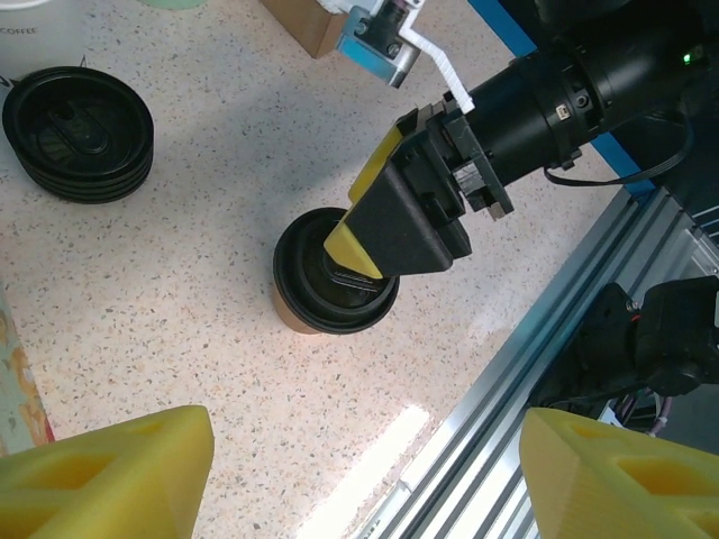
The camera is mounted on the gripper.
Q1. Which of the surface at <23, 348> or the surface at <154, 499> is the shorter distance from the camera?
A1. surface at <154, 499>

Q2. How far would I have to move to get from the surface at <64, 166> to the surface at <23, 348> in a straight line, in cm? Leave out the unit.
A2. 12.7

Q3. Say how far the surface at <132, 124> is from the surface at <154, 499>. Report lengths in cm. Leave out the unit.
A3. 32.6

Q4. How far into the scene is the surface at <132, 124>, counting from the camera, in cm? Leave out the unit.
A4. 32.7

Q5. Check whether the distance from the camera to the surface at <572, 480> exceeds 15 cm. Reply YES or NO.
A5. NO

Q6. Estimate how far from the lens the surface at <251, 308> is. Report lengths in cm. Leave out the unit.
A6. 36.1

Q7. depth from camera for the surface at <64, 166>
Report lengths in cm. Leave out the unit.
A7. 29.6

